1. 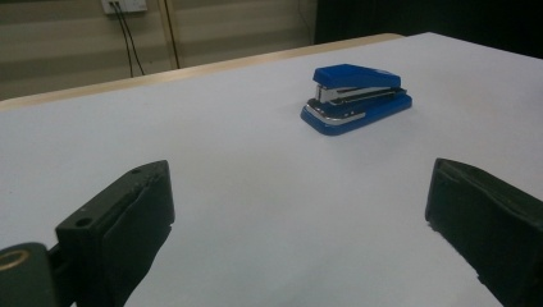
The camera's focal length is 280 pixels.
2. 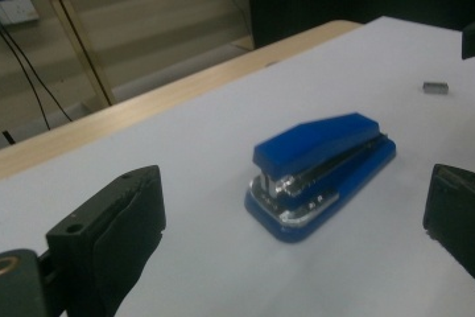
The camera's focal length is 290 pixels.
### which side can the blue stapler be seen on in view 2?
right

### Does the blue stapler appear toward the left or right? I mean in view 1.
right

